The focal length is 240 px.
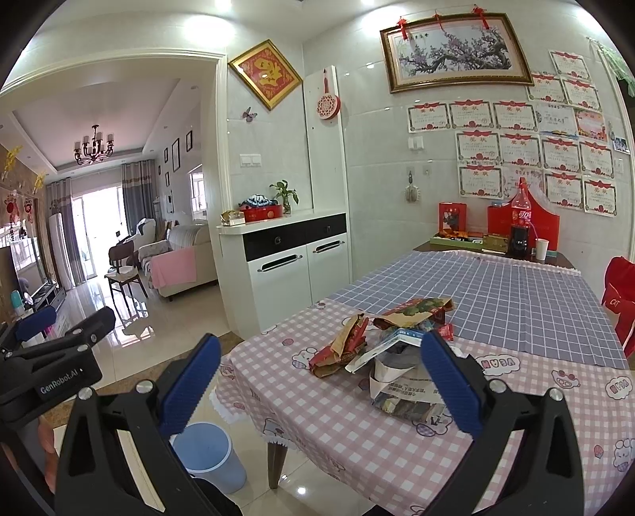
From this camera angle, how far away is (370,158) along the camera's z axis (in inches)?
61.71

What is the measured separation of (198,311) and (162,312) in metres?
0.480

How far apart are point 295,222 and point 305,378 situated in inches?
46.11

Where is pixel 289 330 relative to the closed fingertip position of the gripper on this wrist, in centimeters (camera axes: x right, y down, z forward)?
(-6.7, 10.2, 38.4)

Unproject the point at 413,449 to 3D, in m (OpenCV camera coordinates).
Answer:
(0.112, 0.218, 0.213)

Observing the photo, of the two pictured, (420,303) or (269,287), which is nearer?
(420,303)

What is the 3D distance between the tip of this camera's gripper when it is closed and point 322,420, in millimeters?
226

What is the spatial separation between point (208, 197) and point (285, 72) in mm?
1203

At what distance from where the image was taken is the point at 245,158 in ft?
4.822

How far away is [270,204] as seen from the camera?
140.2 cm

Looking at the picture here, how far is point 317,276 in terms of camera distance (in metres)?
1.644

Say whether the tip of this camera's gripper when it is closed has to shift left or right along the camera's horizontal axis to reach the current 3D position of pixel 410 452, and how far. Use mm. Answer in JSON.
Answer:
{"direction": "right", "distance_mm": 105}

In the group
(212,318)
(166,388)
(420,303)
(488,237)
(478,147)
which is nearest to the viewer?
(166,388)

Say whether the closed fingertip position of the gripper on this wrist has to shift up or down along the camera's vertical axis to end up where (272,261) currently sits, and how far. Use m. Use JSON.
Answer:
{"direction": "up", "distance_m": 0.061}

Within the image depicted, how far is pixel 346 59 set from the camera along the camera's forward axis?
1.387m

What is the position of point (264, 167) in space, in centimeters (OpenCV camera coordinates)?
(-38.7, -69.5, 159.4)

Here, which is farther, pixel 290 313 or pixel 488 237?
pixel 290 313

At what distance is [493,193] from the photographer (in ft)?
3.564

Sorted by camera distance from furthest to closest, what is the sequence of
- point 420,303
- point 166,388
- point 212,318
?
point 212,318
point 420,303
point 166,388

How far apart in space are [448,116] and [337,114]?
2.693ft

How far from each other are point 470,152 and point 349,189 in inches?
36.14

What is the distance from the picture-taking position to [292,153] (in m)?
1.758

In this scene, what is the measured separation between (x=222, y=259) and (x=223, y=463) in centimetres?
121.9

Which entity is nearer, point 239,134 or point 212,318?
point 239,134

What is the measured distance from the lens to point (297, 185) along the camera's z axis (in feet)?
6.072

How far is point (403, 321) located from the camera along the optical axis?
39.9cm

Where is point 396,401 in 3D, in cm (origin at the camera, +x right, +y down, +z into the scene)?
(10.5, 18.6, 28.8)
